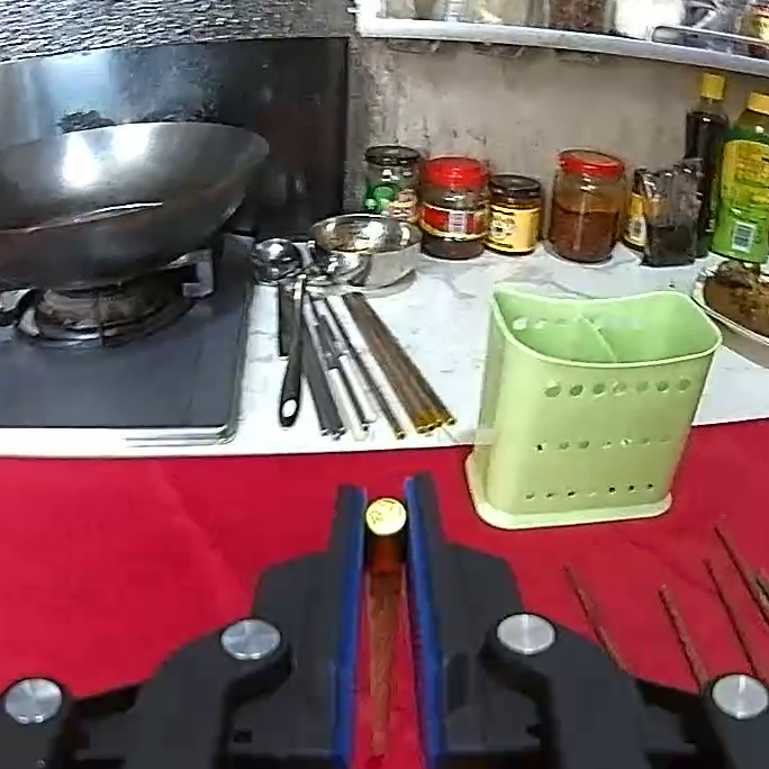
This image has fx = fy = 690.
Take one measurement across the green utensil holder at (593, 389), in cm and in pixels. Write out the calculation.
Actual size ~ 15.4 cm
Edges: (574, 522), (609, 298)
Size in pixels = sqrt((609 - 574)**2 + (522 - 298)**2) = 227 px
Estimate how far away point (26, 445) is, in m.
0.484
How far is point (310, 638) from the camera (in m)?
0.082
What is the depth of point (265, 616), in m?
0.087
